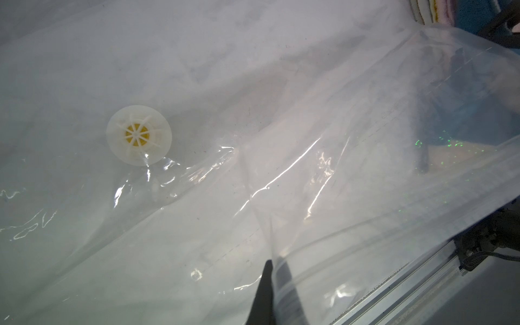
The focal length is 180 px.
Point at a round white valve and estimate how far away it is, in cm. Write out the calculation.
Pixel: (138, 129)
Edges: (138, 105), (138, 165)
Apparent size = 165 - 105 = 60 px
Real size: about 5.5 cm
Distance = focal length * real size / apparent size = 180 * 5.5 / 60 = 16.5 cm
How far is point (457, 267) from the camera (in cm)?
32.9
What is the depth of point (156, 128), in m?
0.181
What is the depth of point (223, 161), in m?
0.200
